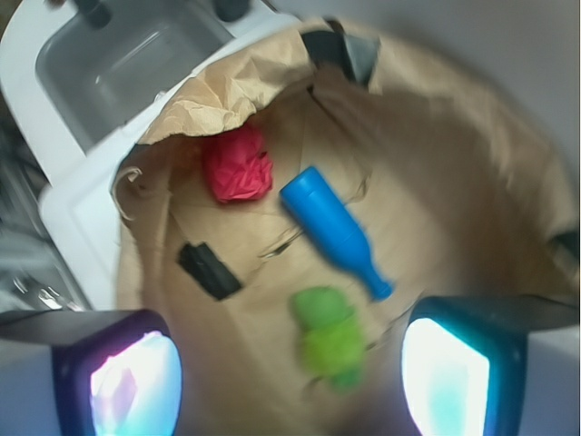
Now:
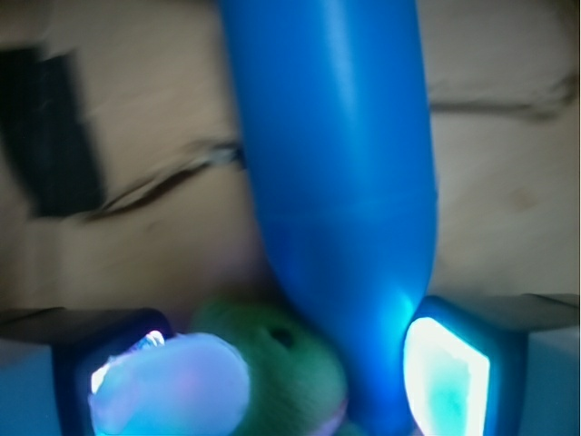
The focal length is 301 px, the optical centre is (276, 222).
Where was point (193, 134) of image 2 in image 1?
[261, 251]
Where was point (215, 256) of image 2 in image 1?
[285, 287]
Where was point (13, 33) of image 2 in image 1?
[171, 239]
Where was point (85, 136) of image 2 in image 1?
[224, 266]
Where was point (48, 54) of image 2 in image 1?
[194, 244]
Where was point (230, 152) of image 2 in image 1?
[275, 251]
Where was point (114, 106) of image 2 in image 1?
[229, 252]
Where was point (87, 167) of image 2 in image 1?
[229, 276]
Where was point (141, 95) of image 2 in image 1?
[237, 245]
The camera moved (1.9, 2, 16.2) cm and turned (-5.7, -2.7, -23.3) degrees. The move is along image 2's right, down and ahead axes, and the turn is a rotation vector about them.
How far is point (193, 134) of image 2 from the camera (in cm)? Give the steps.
Same point in image 1: (261, 251)
Lens distortion: small
With the camera's turn undone = (261, 251) rotated by (5.7, 2.7, 23.3) degrees = (271, 216)
Disparity in y = 216 - 134 = 82 px
Pixels from centre = 216 - 222 = -6 px
Depth = (focal length * move down - pixels from centre * move ahead) / disparity = (301 * 2 - (-6) * 16.2) / 82 = (602 - (-97.2)) / 82 = 699.2 / 82 = 8.5 cm
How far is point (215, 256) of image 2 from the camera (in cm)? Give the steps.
Same point in image 1: (285, 287)
Lens distortion: small
With the camera's turn undone = (285, 287) rotated by (5.7, 2.7, 23.3) degrees = (278, 258)
Disparity in x = 278 - 215 = 63 px
Pixels from centre = 278 - 276 = 2 px
Depth = (focal length * move right - pixels from centre * move ahead) / disparity = (301 * 1.9 - 2 * 16.2) / 63 = (571.9 - 32.4) / 63 = 539.5 / 63 = 8.6 cm
